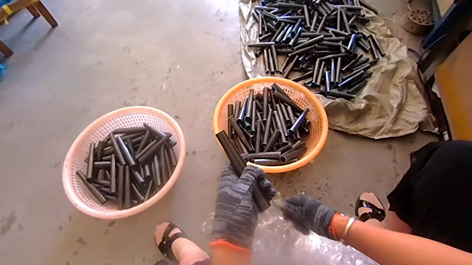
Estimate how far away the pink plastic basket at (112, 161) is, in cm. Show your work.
Edges: (64, 162), (184, 162)
Real size: about 44.4 cm
Size in the image = 184 - 64 = 120 px
Focal length: about 230 px
Distance from the camera = focal length * real size / size in the image = 230 * 44.4 / 120 = 85.1 cm
